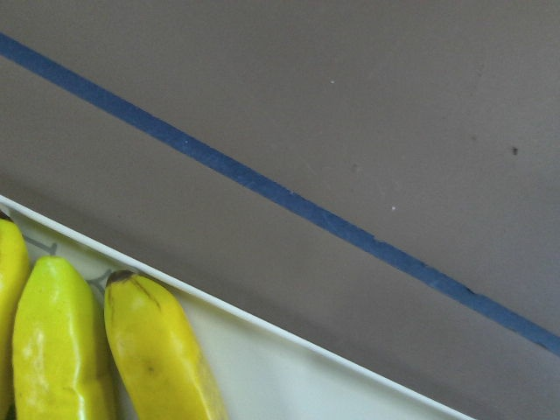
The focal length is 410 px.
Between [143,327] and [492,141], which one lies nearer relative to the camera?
[143,327]

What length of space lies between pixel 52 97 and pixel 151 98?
0.05 m

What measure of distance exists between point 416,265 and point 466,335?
4.9cm

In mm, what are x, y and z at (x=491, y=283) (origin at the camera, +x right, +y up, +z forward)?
(119, -41, 230)

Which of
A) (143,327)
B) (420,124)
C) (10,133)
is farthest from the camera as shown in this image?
(420,124)

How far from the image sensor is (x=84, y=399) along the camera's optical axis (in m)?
0.17

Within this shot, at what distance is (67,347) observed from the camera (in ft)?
0.57

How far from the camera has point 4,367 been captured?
0.579ft

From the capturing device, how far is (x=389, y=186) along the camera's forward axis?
0.22m

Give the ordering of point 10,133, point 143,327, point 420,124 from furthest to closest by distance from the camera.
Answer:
point 420,124, point 10,133, point 143,327

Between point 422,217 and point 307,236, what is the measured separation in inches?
2.58

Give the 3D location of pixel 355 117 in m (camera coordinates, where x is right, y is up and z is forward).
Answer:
(0.041, 0.052, 0.223)

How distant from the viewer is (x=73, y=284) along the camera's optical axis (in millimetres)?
183

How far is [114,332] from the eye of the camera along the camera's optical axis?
17.7 centimetres

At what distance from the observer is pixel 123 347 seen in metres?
0.17

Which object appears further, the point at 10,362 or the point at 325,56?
the point at 325,56

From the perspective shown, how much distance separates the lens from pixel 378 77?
22.6cm

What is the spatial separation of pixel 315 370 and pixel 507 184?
151 mm

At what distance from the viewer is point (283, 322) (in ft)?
0.70

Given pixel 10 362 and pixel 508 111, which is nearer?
pixel 10 362

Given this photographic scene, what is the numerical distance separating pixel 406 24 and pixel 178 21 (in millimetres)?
126

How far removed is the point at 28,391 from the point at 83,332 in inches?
1.20

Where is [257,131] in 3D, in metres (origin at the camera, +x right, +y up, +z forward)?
(-0.012, 0.043, 0.217)
